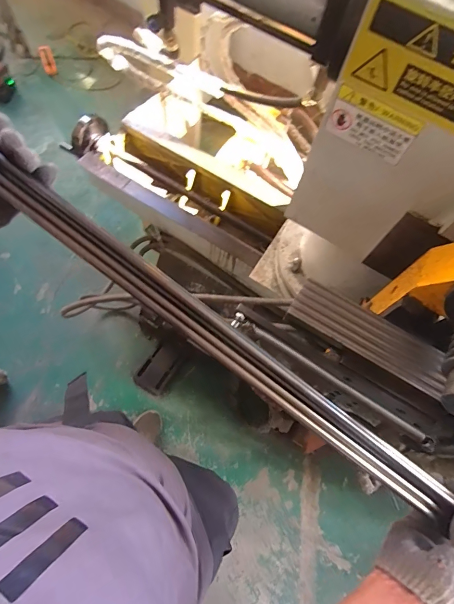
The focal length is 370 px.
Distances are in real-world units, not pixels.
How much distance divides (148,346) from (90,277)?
0.392m

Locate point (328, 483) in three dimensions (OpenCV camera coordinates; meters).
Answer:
(0.403, 0.719, 1.452)

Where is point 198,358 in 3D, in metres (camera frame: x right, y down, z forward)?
(-0.114, 0.230, 1.479)

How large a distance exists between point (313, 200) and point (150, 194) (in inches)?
24.18

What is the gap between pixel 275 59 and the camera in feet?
6.873

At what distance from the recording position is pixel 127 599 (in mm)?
238

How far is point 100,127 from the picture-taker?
3.829 ft

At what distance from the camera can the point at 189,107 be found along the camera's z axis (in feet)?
4.422

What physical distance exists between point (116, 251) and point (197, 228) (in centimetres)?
76.3

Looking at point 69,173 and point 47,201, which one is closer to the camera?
point 47,201

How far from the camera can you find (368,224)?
66.9cm

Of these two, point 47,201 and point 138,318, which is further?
point 138,318

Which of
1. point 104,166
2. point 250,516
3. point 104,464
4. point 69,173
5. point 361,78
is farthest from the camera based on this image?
point 69,173

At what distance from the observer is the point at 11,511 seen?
239mm

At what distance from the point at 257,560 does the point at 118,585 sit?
52.70 inches

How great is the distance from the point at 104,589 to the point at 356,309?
42.5 centimetres

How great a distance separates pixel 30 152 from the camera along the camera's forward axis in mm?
379

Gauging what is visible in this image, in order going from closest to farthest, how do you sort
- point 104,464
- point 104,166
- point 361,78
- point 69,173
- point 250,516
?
1. point 104,464
2. point 361,78
3. point 104,166
4. point 250,516
5. point 69,173

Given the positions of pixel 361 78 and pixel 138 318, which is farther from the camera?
pixel 138 318

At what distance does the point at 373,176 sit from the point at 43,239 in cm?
139.3

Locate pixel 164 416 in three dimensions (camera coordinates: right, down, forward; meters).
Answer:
(-0.250, 0.459, 1.461)

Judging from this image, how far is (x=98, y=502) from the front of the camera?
30.0 centimetres

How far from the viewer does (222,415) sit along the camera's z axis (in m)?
1.455
